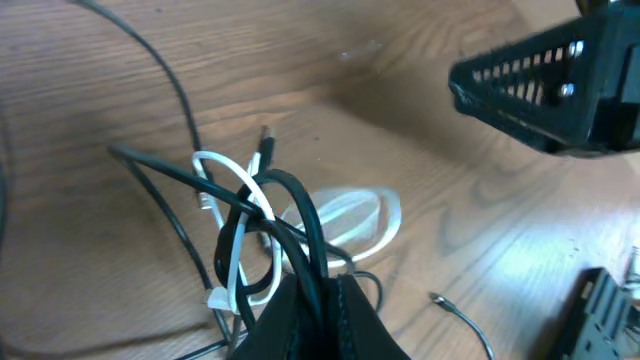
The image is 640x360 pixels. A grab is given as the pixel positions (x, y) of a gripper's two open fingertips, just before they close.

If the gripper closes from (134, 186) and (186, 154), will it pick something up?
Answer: Yes

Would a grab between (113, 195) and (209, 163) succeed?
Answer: No

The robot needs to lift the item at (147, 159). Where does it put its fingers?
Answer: [[145, 179], [175, 158]]

